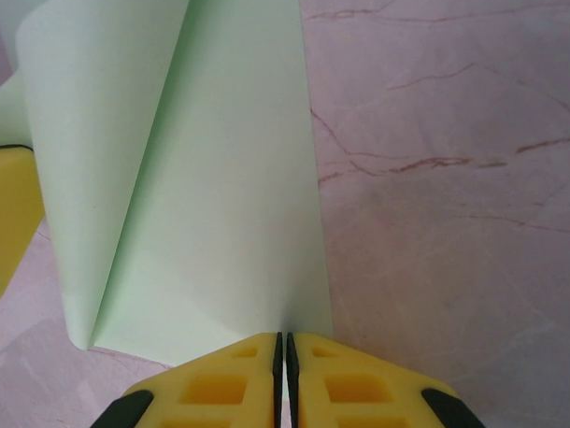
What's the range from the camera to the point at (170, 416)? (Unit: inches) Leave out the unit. 2.2
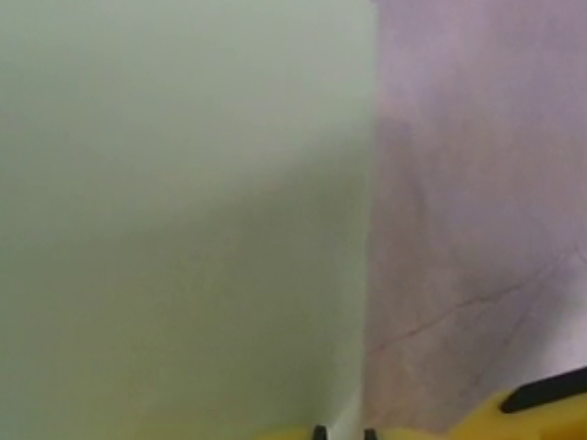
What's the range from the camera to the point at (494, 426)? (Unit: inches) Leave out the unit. 4.9
